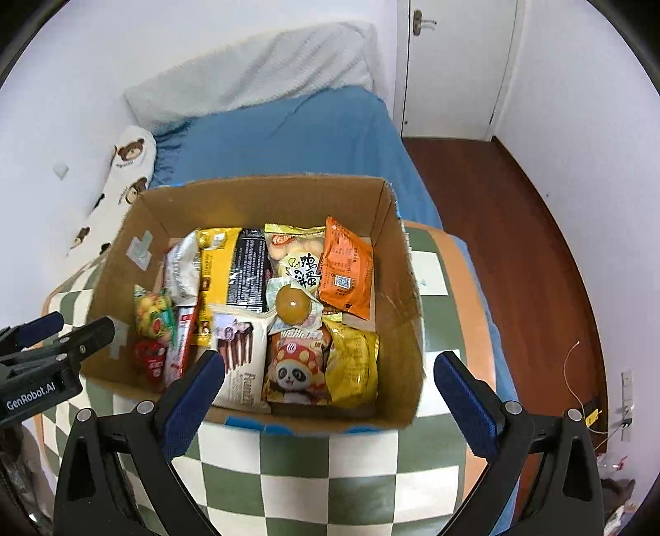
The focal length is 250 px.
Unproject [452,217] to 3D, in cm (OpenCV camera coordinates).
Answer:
(67.5, -33.1, 123.6)

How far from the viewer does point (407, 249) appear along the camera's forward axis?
0.701 ft

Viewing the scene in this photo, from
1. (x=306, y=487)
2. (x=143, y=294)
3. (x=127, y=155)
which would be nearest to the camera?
(x=306, y=487)

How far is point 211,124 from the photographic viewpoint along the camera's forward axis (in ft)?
3.53

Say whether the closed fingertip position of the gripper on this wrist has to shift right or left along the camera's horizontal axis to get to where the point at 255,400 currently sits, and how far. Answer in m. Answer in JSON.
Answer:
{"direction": "left", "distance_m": 0.072}

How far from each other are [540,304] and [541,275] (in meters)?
0.18

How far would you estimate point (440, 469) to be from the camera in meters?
0.21

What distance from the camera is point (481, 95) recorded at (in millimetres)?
1172

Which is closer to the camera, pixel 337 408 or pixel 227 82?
pixel 337 408

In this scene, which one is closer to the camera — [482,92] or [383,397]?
[383,397]

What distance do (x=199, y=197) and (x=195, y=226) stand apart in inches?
2.27

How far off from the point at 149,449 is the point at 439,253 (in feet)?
1.22

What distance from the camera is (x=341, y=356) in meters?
0.22

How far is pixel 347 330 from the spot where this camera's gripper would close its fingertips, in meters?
0.09

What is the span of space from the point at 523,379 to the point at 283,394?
1.20 m

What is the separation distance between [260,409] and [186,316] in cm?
12.7

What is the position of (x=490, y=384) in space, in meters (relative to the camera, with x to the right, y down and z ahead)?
(0.188, 0.123, 0.232)

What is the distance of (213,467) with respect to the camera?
212mm

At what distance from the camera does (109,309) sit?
0.705 ft

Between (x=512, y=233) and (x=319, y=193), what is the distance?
1.41m

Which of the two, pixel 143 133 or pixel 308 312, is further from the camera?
pixel 143 133

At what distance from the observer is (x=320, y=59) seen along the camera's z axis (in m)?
0.98

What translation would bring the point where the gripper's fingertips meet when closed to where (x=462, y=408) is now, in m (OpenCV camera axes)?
(0.050, 0.012, -0.052)

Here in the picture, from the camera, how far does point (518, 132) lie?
1.18 meters

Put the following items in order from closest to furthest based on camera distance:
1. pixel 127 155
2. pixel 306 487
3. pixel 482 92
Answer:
pixel 306 487 → pixel 127 155 → pixel 482 92

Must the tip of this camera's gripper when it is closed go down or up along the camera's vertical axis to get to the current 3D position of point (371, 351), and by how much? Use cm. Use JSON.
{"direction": "down", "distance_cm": 3.0}

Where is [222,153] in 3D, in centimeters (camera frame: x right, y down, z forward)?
(-46.2, -54.5, 95.6)
